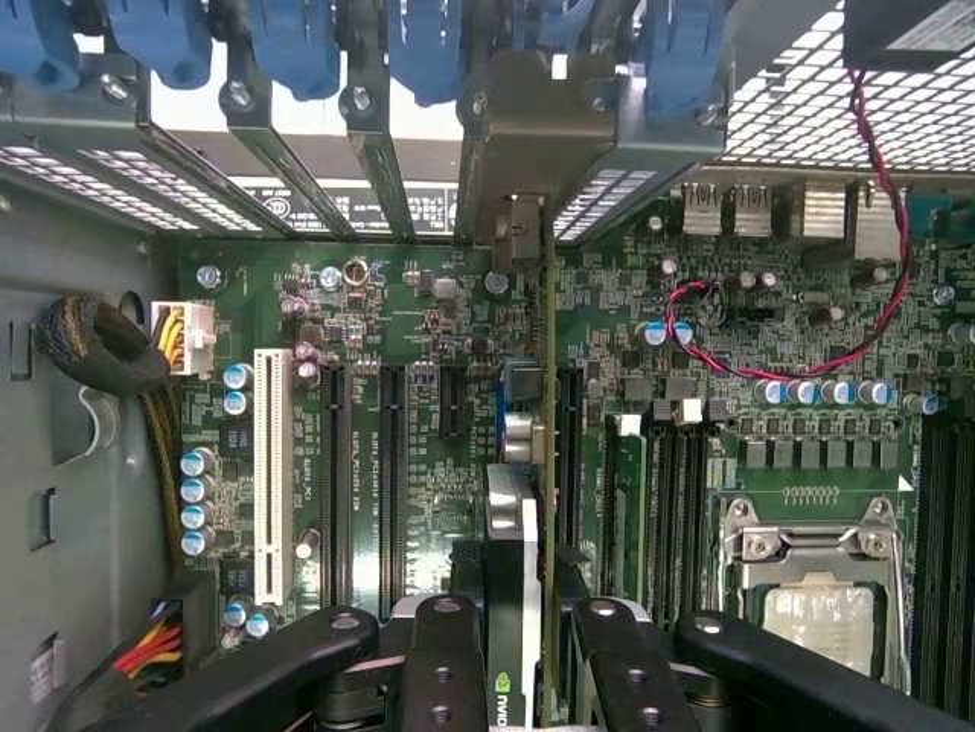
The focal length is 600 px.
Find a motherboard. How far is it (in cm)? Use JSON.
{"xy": [377, 374], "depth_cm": 21.3}
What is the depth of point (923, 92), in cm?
12.8
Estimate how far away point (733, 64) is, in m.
0.11
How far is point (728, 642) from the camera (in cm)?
9.1
